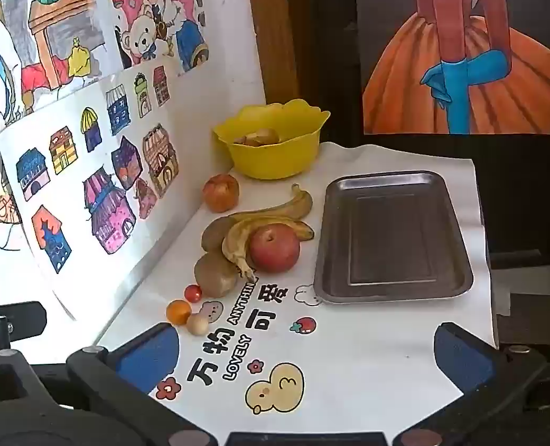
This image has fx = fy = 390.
foreground pick, the poster @ <460, 26> vs pixel <410, 330>: pixel <410, 330>
range the yellow bowl @ <273, 142> to the orange-red fruit @ <221, 192> (millimeters): 138
depth reading for the orange-red fruit @ <221, 192> (millimeters): 657
sensor-to-small tan fruit @ <197, 324> distance (millimeters): 461
the yellow bowl @ <273, 142> camera depth (millimeters): 709
